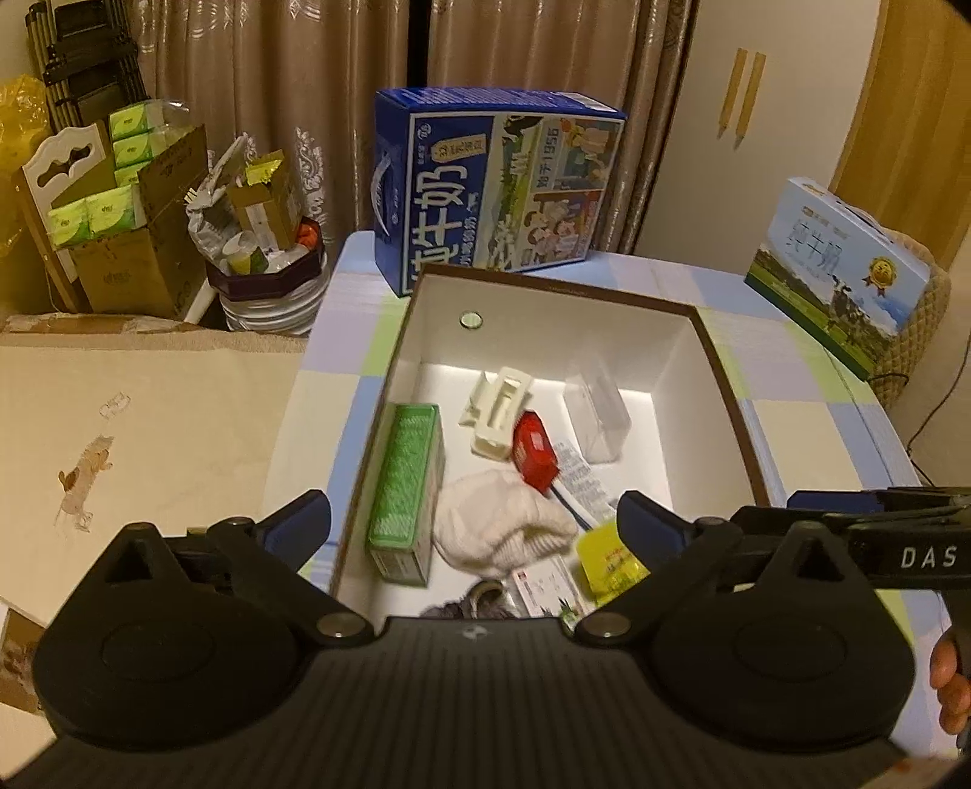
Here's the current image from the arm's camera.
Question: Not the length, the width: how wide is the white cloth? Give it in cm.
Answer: Somewhere near 8.2 centimeters.

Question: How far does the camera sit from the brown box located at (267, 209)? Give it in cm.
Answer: Depth: 86.2 centimeters.

